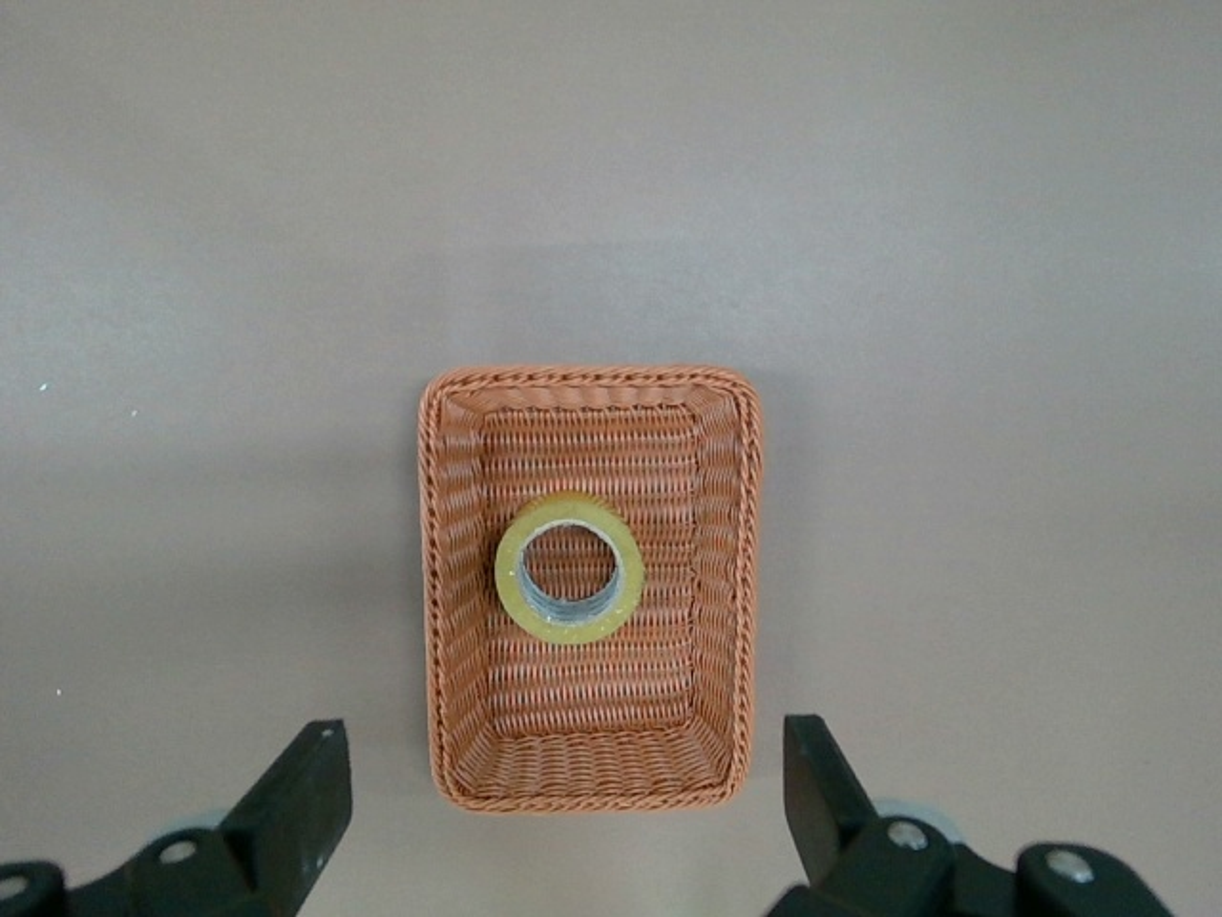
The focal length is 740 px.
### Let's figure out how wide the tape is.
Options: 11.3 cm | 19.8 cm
11.3 cm

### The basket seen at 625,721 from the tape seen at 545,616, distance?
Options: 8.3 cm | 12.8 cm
12.8 cm

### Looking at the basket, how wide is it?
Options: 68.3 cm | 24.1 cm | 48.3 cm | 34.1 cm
24.1 cm

